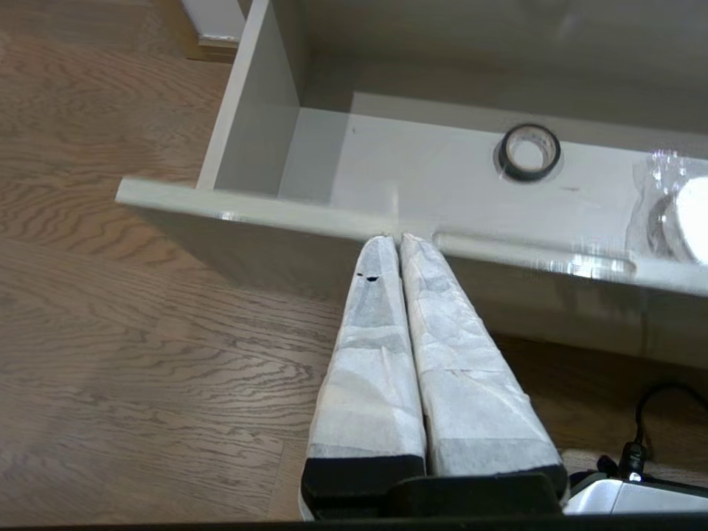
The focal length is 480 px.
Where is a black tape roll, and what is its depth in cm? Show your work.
Pixel: (531, 133)
Edge pixels: (502, 140), (555, 166)
Size in the image = √((555 - 502)² + (166 - 140)²) = 59 px
Physical size ≈ 6.4 cm
Depth = focal length · physical size / size in the image = 480 · 6.4 / 59 = 52.1 cm
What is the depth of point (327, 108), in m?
0.581
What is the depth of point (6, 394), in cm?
92.9
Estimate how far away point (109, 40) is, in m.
1.161
